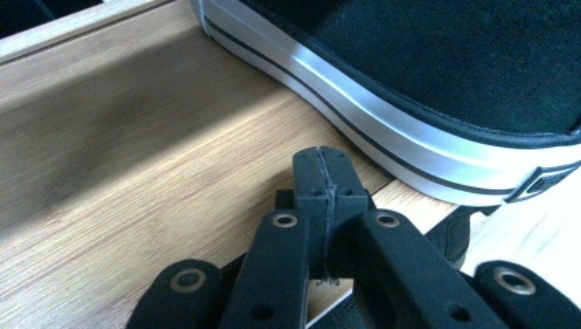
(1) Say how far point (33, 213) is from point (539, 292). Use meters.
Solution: 0.158 metres
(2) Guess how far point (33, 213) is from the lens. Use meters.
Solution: 0.116 metres
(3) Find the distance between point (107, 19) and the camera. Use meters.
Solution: 0.182 metres
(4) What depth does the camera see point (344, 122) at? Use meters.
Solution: 0.131 metres
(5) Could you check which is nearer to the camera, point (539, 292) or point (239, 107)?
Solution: Point (539, 292)
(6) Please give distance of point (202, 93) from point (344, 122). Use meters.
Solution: 0.072 metres
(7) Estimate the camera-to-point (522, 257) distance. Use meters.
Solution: 0.270 metres
